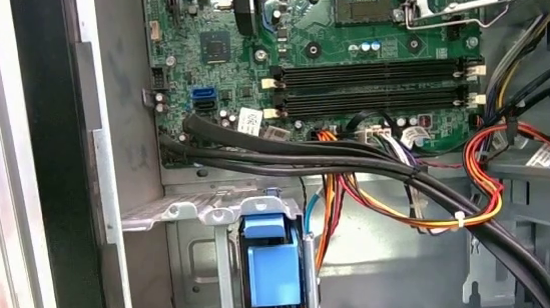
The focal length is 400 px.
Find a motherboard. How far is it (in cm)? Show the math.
Location: (278, 52)
Edges: (149, 58), (480, 58)
Size in pixels = 480 − 149 = 331 px
Real size ≈ 24.2 cm
Distance = focal length × real size ÷ size in pixels = 400 × 24.2 ÷ 331 = 29.2 cm
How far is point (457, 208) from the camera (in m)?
0.233
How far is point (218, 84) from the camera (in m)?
0.293
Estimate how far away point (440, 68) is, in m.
0.292
